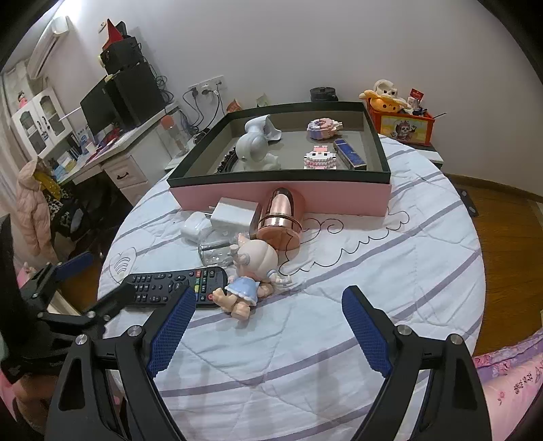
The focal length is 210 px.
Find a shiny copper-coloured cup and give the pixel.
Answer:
(281,217)

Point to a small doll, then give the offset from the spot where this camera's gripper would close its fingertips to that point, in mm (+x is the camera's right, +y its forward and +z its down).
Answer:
(253, 271), offset (-14, 53, -2)

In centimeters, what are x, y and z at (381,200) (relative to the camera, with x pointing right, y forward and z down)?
(12.0, 19.7, -3.3)

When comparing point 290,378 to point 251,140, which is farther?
point 251,140

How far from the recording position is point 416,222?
0.635 ft

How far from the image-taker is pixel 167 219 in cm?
29.5

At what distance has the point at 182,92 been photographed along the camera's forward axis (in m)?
1.03

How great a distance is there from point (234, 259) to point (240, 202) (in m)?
0.09

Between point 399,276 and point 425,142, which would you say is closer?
point 399,276

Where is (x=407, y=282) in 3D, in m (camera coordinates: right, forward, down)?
(0.129, 0.158, 0.046)

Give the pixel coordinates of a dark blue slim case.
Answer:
(349,154)

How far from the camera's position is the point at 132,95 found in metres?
0.78

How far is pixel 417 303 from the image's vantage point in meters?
0.14

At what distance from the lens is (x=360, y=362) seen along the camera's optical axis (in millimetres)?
129

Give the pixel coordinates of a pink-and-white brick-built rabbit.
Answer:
(321, 157)

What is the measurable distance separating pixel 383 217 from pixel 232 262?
0.17 metres

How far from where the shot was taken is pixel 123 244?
0.28 metres

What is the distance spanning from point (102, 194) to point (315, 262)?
6.022ft

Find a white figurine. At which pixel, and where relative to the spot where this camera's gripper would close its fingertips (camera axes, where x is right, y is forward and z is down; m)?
(255, 147), offset (-0.017, 0.121, -0.144)

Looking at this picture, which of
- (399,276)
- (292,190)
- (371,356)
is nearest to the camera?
(371,356)

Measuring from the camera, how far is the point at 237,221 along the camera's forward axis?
0.23m

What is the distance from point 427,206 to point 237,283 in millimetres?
237

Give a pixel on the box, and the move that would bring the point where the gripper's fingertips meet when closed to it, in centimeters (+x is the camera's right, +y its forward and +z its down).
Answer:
[237,216], offset (-3.5, 10.6, -5.4)
